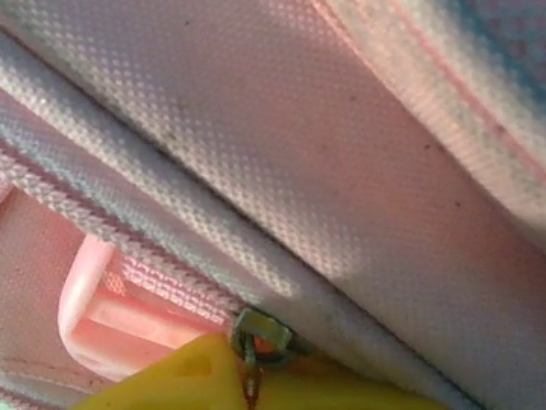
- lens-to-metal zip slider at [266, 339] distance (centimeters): 8
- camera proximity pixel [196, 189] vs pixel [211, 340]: pixel [196, 189]
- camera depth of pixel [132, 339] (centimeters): 10
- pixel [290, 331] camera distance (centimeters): 8
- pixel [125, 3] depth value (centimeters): 6
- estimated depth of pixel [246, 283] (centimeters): 7
